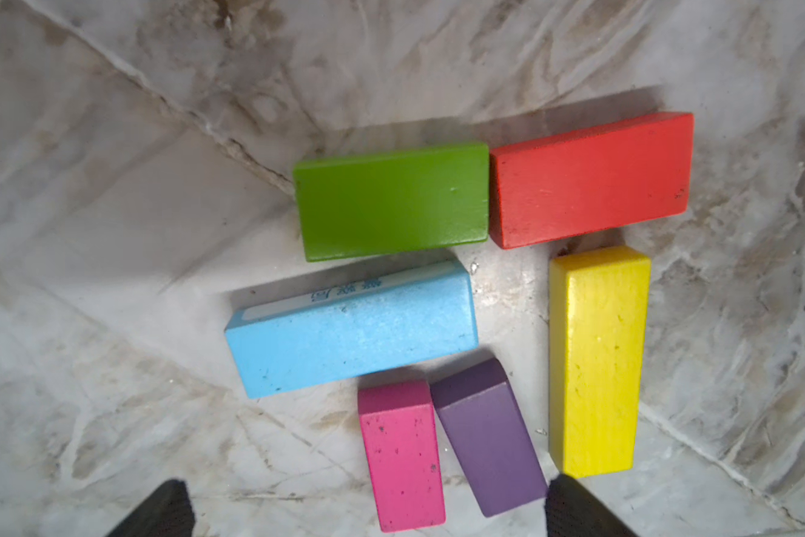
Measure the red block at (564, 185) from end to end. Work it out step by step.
Physical span ≈ 6.2 cm
Endpoints: (490, 201), (691, 158)
Span in the image = √((691 - 490)² + (201 - 158)²) = 206 px
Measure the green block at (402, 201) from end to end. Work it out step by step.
Physical span ≈ 5.9 cm
Endpoints: (300, 212), (488, 192)
Span in the image = √((488 - 300)² + (212 - 192)²) = 189 px
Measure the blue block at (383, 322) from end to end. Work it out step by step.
Physical span ≈ 8.5 cm
Endpoints: (233, 357), (472, 302)
Span in the image = √((472 - 233)² + (357 - 302)²) = 245 px
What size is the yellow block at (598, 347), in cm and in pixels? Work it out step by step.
Physical span ≈ 9.0 cm
Endpoints: (597, 473), (600, 249)
Span in the image = √((600 - 597)² + (473 - 249)²) = 224 px
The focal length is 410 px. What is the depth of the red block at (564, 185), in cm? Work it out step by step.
Distance = focal length × physical span / span in the image = 410 × 6.2 / 206 = 12.3 cm
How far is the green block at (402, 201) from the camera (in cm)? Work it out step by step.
Distance = focal length × physical span / span in the image = 410 × 5.9 / 189 = 12.8 cm
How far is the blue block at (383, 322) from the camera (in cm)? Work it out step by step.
Distance = focal length × physical span / span in the image = 410 × 8.5 / 245 = 14.2 cm
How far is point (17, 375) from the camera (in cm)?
15.9
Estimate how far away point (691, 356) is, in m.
0.169
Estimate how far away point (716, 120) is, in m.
0.137
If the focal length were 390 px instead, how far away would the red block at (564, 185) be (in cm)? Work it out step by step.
Distance = focal length × physical span / span in the image = 390 × 6.2 / 206 = 11.7 cm
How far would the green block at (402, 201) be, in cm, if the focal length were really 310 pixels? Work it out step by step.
Distance = focal length × physical span / span in the image = 310 × 5.9 / 189 = 9.7 cm
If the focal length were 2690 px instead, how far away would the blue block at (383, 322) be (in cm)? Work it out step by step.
Distance = focal length × physical span / span in the image = 2690 × 8.5 / 245 = 93.3 cm
